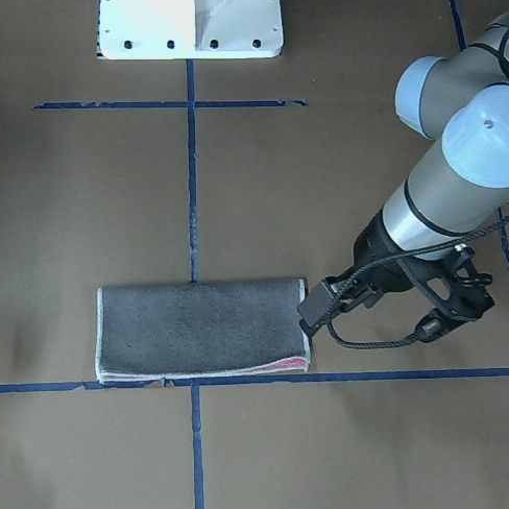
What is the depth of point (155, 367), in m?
0.829
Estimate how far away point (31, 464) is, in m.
0.790
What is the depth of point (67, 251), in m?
0.893
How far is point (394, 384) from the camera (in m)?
0.842
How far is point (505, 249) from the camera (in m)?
0.926
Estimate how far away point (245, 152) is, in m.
0.966
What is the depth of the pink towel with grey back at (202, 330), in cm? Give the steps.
True span ~ 11.4 cm
Endpoints: (200, 284), (204, 377)
Span in the image = sqrt((204 - 200)**2 + (377 - 284)**2) = 93 px
Focal length ~ 720 px
Distance = focal length * true span / span in the image = 720 * 11.4 / 93 = 88.3 cm
